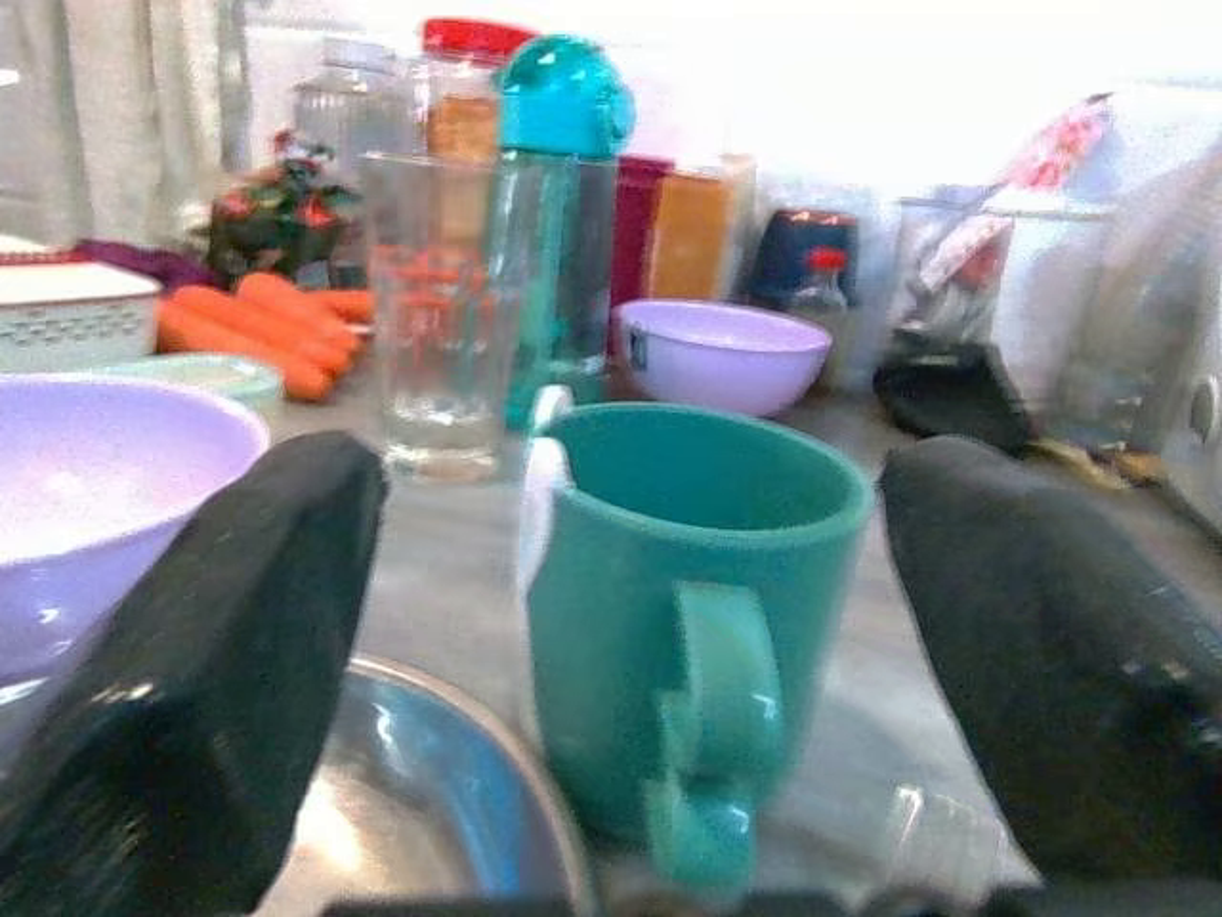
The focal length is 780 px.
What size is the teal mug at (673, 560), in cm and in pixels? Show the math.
True size ≈ 10.9 cm
Endpoints: (595, 831), (716, 413)
Size in pixels = √((716 − 595)² + (831 − 413)²) = 435 px
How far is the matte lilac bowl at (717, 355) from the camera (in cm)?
49.2
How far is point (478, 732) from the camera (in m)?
0.18
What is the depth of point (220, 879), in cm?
6.2
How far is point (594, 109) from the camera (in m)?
0.41
